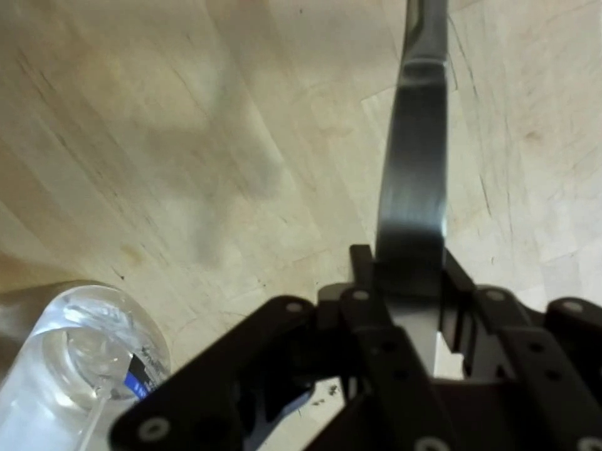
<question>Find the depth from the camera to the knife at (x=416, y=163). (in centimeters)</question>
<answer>It's about 13.3 cm away.</answer>
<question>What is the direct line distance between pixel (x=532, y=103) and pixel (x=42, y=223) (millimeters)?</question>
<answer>Approximately 261 mm.</answer>
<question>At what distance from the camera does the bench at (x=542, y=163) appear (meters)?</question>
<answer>Somewhere near 0.248 m.</answer>
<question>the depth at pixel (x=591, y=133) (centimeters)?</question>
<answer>Depth: 24.0 cm.</answer>
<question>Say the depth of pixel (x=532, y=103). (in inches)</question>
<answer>9.1 in from the camera.</answer>
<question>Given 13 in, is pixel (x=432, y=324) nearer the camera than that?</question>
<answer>yes</answer>
